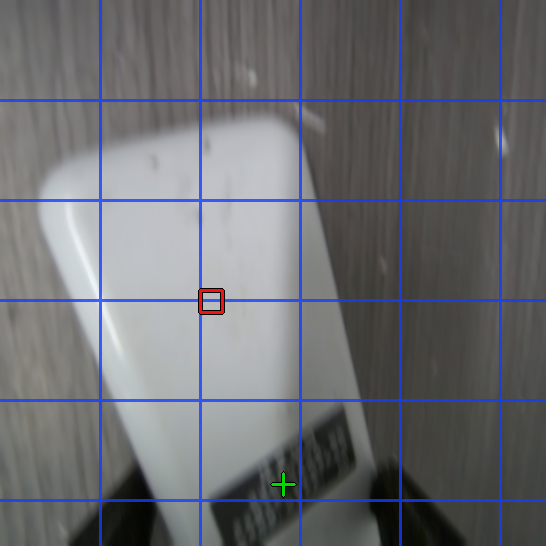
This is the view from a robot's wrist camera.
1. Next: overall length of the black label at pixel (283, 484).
34mm
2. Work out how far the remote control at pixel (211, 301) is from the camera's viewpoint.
68mm
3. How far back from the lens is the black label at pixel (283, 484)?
76mm
